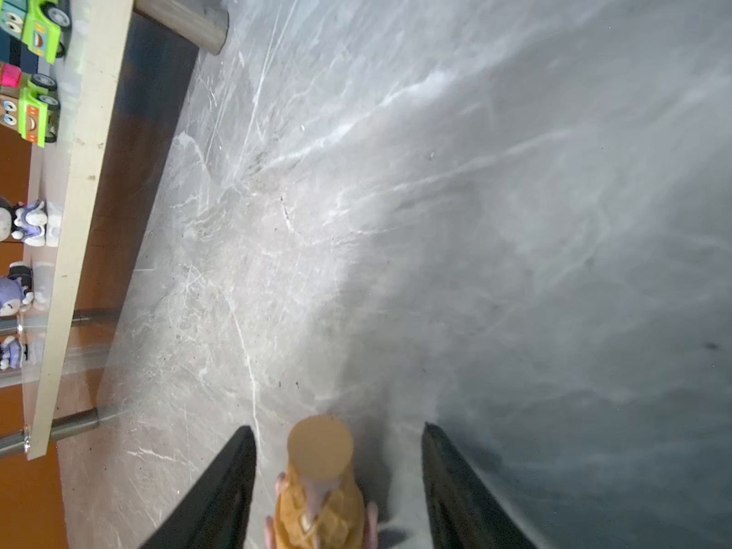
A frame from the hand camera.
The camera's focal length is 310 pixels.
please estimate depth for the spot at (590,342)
0.083 meters
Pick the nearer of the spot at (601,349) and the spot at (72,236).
The spot at (601,349)
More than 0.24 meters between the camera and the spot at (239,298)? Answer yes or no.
No
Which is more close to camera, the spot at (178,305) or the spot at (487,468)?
The spot at (487,468)
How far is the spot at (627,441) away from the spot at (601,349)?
0.020 meters
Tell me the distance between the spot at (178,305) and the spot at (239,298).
0.086 meters
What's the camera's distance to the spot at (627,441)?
0.080 meters
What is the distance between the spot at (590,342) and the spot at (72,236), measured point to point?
0.282 meters
